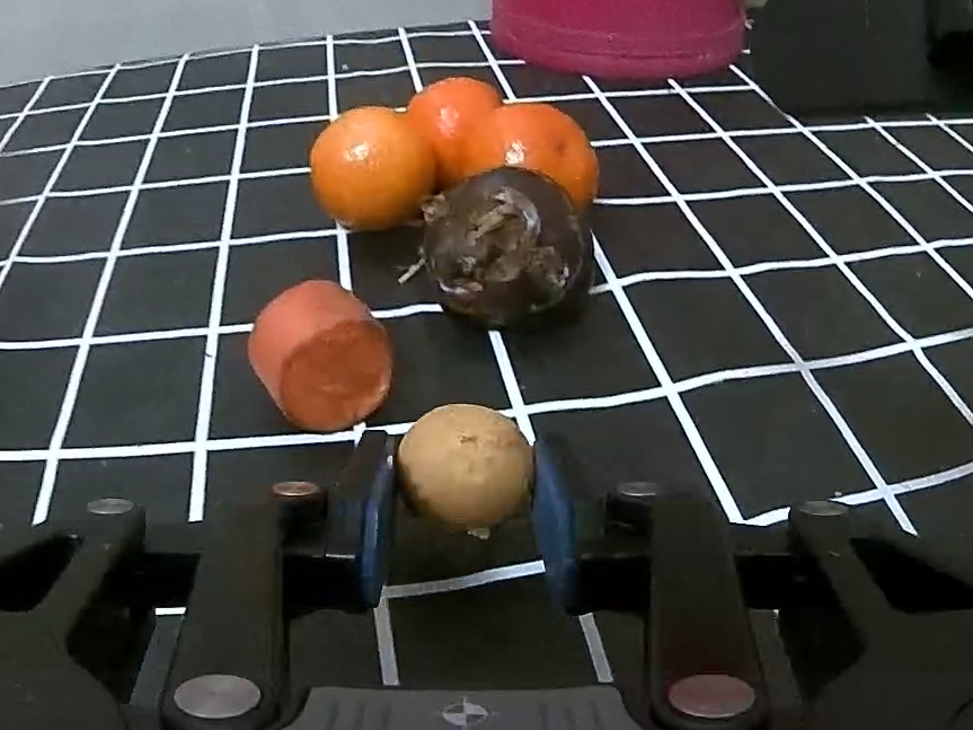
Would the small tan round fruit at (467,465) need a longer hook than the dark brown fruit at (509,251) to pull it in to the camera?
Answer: no
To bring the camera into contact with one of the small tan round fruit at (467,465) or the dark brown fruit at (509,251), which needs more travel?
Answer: the dark brown fruit
